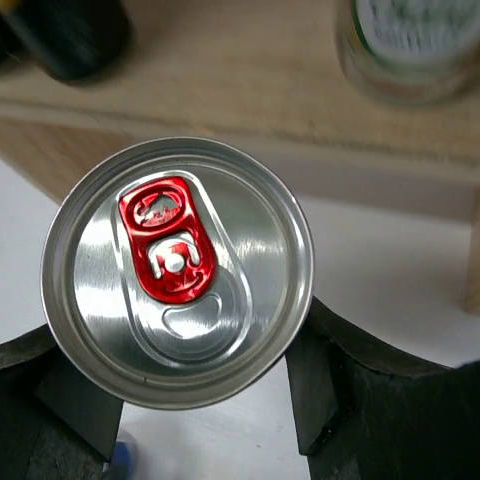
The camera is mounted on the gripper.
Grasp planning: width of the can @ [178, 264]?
5.8 centimetres.

